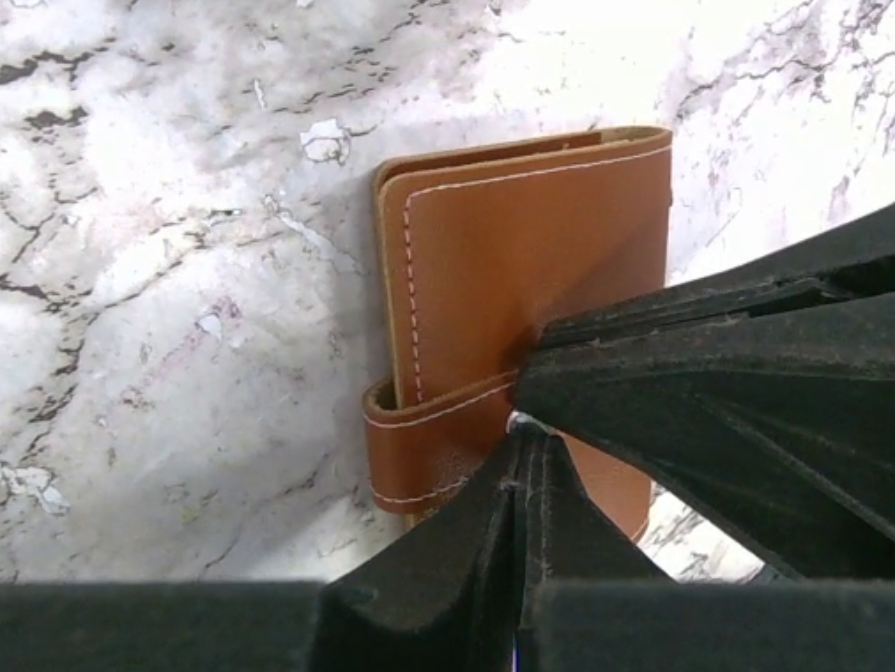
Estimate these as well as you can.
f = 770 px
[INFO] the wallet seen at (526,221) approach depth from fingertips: 0.028 metres.
